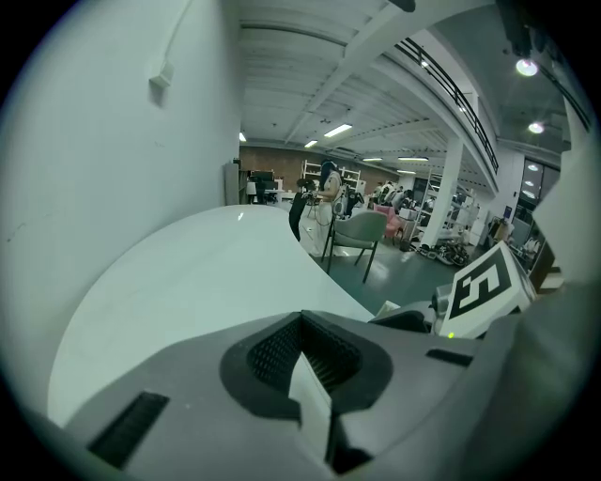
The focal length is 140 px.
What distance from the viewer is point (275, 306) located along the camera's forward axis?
8.94 inches

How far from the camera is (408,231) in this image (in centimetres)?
330.1

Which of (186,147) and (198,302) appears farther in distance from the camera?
(186,147)

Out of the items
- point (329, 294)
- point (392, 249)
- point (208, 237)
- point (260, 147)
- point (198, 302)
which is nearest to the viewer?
point (198, 302)

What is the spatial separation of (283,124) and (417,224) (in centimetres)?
470.7

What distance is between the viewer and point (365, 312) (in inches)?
9.20

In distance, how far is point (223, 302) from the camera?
0.214m

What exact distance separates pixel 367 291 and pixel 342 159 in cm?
491.4

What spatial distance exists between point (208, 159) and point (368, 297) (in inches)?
71.99

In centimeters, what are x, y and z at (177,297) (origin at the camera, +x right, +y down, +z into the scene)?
(-21.5, 9.6, 19.9)

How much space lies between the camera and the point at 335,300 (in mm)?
257

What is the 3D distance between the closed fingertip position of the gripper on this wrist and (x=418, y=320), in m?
0.146

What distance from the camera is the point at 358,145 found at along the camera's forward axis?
14.060 ft

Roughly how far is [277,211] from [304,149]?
16.424ft

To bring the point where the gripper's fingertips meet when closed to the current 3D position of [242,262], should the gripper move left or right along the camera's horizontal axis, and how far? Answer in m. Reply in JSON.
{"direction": "left", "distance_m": 0.142}

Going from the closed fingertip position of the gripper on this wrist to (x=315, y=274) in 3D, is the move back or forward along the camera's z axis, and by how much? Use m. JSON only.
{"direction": "forward", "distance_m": 0.210}

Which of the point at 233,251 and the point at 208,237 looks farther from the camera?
the point at 208,237

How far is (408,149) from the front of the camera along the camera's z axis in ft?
12.094

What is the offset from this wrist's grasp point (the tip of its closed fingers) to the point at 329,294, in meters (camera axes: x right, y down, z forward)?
(0.051, 0.047, 0.159)

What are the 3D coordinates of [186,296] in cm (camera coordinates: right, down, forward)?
(-20.0, 9.4, 20.6)

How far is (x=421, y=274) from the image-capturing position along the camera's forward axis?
68.22 inches

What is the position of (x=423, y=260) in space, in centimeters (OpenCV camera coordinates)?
(235.0, 32.2, 218.9)

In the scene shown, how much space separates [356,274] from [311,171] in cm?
433.2

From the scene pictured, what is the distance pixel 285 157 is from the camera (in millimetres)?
4677

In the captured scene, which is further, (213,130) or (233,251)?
(213,130)

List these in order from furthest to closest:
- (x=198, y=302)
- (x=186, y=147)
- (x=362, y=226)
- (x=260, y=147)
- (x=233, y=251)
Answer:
1. (x=260, y=147)
2. (x=362, y=226)
3. (x=186, y=147)
4. (x=233, y=251)
5. (x=198, y=302)

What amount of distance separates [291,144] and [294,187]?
63.63 inches
